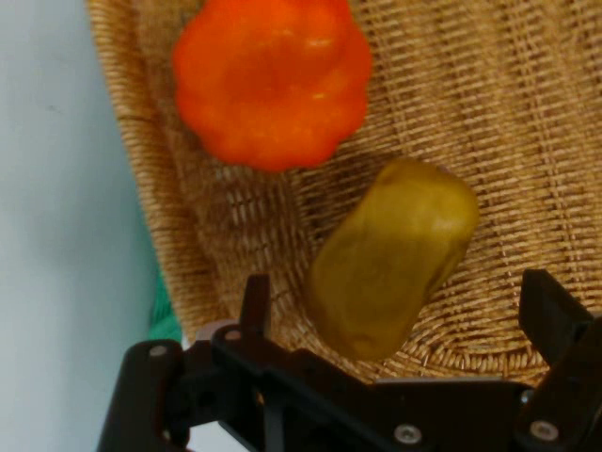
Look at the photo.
Q: How much distance separates the camera from the yellow-brown potato at <390, 256>?
A. 15.1 centimetres
B. 6.3 centimetres
C. 23.4 centimetres
D. 9.7 centimetres
A: C
Q: What distance separates the point at <492, 225> from the camera?
A. 14.3 centimetres
B. 26.9 centimetres
A: B
Q: I need the actual distance from the yellow-brown potato at <390, 256> to the point at <492, 225>, not the on-screen one.
A. 3.2 centimetres
B. 6.4 centimetres
A: B
Q: Say the depth of the point at <94, 185>.
A. 97.9 centimetres
B. 48.2 centimetres
A: B
Q: Check the photo: how much farther is the point at <268, 228> than the point at <220, 40>?
A. 3.9 centimetres
B. 13.2 centimetres
C. 2.1 centimetres
D. 7.2 centimetres
A: D
